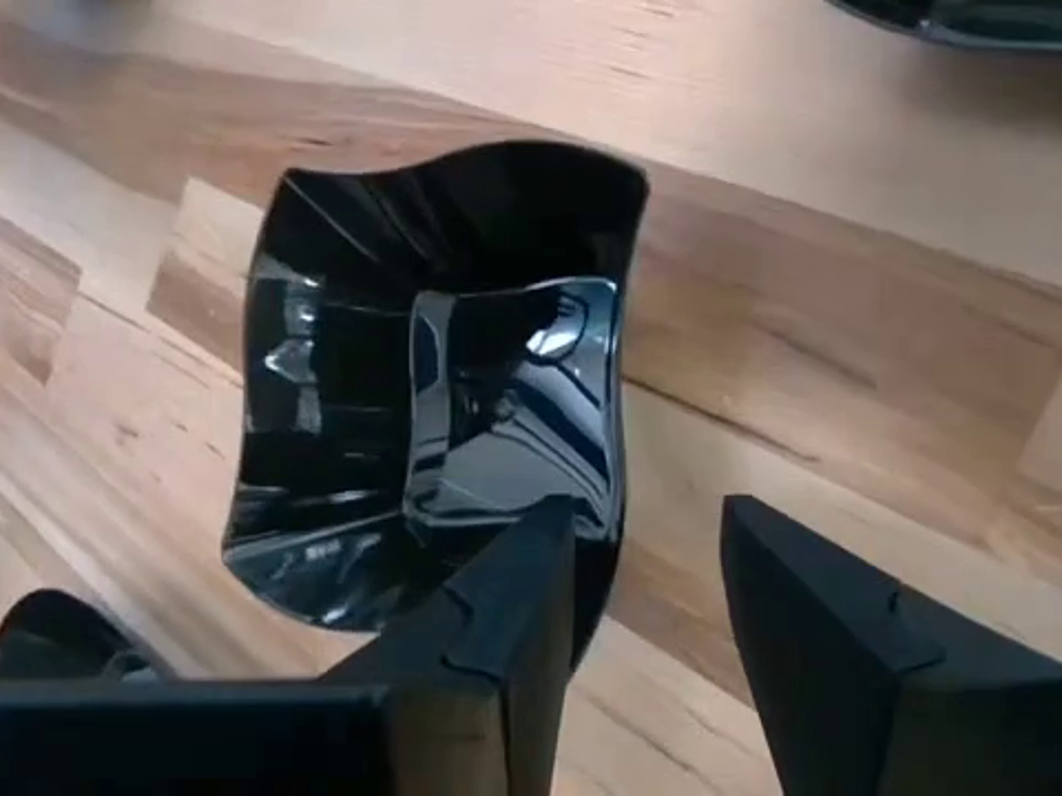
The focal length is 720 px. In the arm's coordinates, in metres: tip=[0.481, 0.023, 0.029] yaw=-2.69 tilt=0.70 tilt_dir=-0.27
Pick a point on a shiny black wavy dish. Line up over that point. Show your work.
Shiny black wavy dish: at (434, 297)
Going straight down, the gripper lands at: (732, 509)
Offset right in the picture ~ -0.051 m
Offset up in the picture ~ 0.041 m
Picture right, in the arm's axes = (cos(yaw), sin(yaw)) = (cos(-2.69), sin(-2.69)) = (-0.900, -0.436)
Picture up, in the arm's axes = (-sin(yaw), cos(yaw)) = (0.436, -0.900)
Move = offset right * picture right + offset up * picture up = -0.051 * (-0.900, -0.436) + 0.041 * (0.436, -0.900) = (0.064, -0.015) m
New position = tip + move = (0.481, 0.023) + (0.064, -0.015) = (0.545, 0.008) m
Distance to move = sqrt(0.064**2 + (-0.015)**2) = 0.066 m
Already lined up (within 0.02 m)? 0.066 >= 0.02, so no
